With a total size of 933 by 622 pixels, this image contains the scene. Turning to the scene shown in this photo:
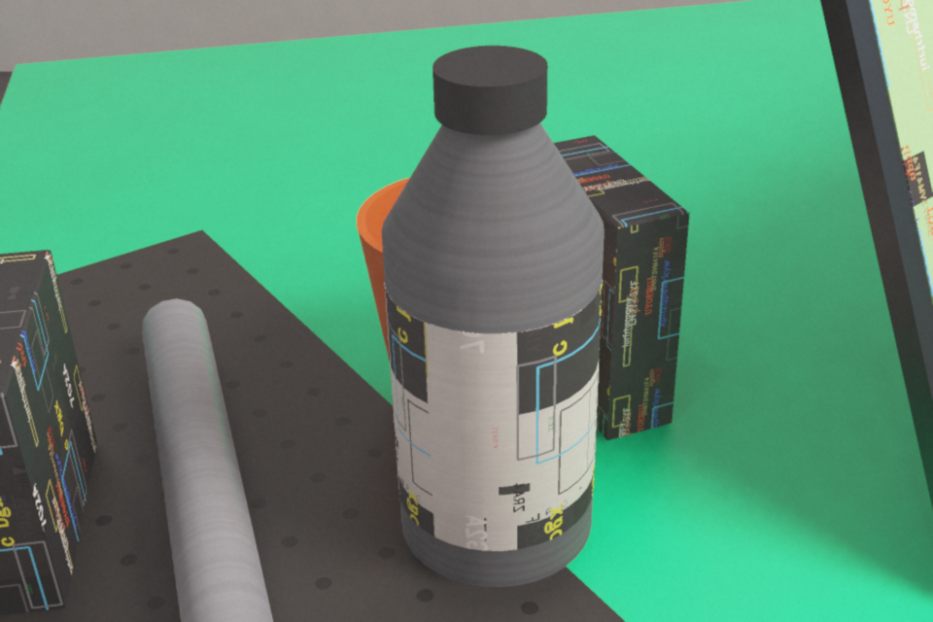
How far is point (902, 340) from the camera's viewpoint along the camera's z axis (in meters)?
0.34

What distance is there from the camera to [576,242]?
31.6 cm

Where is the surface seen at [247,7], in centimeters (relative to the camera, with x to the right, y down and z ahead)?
(-55.3, -76.7, 300.4)

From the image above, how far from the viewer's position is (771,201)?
0.58 meters

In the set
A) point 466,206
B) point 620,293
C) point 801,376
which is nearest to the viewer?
point 466,206

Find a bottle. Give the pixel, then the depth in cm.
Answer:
[494, 330], 31.5 cm

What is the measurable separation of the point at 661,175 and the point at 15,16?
2908mm

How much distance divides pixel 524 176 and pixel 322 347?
193 mm

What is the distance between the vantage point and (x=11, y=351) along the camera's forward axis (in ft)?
1.10

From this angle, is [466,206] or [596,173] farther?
[596,173]

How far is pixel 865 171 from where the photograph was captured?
32.7 cm

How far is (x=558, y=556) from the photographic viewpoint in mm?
367

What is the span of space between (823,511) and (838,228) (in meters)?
0.20

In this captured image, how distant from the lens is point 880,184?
0.33 meters

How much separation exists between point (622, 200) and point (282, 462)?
14.9 cm

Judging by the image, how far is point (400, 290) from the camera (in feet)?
1.06

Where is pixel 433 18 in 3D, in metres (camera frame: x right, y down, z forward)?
(-0.080, -0.721, 2.941)

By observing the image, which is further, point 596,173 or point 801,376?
point 801,376
